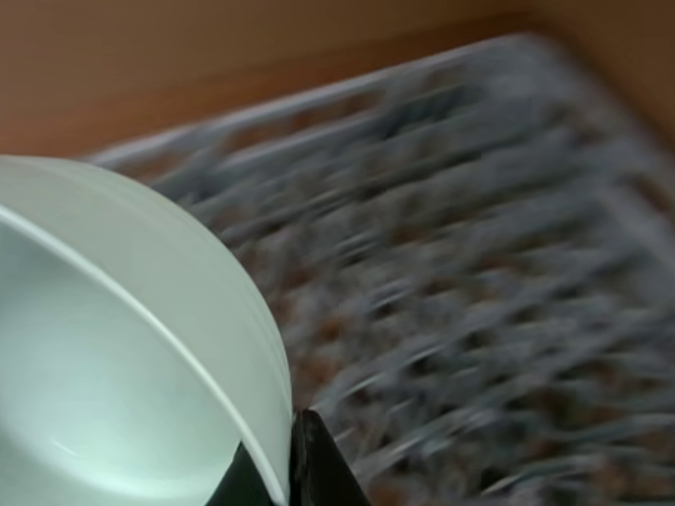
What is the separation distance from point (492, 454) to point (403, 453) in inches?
2.56

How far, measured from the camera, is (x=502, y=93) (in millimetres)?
514

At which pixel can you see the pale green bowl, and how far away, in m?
[40, 332], 0.111 m

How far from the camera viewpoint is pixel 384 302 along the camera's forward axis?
396 mm

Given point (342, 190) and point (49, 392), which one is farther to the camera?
point (342, 190)

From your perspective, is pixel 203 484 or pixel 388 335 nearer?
pixel 203 484

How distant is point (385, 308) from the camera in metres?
0.394

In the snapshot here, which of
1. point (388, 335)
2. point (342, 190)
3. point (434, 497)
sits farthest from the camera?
point (342, 190)

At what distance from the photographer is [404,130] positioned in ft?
1.557

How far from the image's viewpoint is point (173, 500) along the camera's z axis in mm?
116

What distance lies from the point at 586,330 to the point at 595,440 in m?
0.088

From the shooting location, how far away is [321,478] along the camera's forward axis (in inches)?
2.53

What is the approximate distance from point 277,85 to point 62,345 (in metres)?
0.473

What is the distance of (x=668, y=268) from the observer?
1.417 feet

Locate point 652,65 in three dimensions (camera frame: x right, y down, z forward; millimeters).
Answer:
(352, -211, 578)

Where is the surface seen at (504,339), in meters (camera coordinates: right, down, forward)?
(0.132, 0.070, 0.400)

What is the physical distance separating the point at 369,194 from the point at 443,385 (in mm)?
174

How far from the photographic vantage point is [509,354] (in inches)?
15.58
